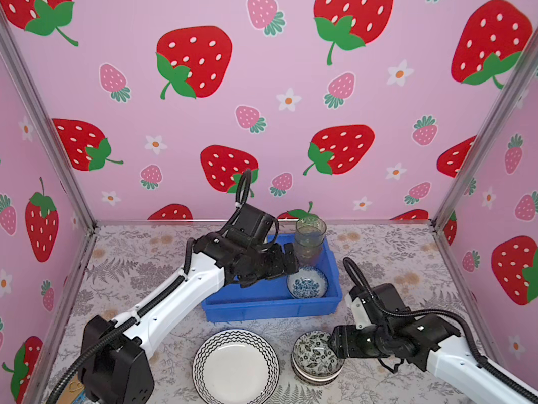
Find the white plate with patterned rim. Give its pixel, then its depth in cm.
(234, 370), 89.0 cm
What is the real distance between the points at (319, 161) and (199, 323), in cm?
58.9
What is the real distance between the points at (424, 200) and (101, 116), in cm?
102.0
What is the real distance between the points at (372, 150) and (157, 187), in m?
0.667
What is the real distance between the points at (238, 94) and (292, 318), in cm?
60.8
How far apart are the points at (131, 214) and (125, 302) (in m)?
0.347
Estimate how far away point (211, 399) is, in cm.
84.0
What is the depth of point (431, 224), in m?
1.271
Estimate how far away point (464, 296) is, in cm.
110.3
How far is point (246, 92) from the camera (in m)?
0.944
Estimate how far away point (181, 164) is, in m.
1.110
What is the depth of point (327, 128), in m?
1.024
